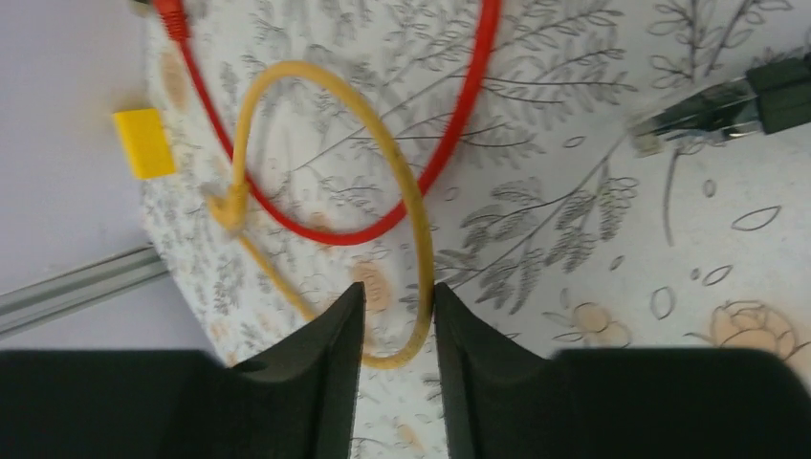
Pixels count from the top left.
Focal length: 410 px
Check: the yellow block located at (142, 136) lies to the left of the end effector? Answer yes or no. Yes.
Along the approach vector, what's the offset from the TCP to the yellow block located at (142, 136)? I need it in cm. 17
